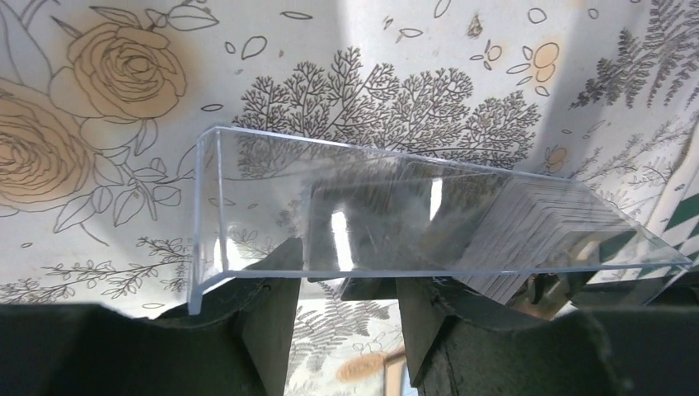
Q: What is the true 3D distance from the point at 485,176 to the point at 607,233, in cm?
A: Close to 5.8 cm.
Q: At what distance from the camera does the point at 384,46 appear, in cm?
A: I'd say 11.2 cm.
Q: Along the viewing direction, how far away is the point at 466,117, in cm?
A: 14.1 cm, roughly.
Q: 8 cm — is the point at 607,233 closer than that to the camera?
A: no
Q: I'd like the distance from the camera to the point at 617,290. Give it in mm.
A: About 178 mm.
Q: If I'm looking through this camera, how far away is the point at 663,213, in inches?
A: About 10.0 in.
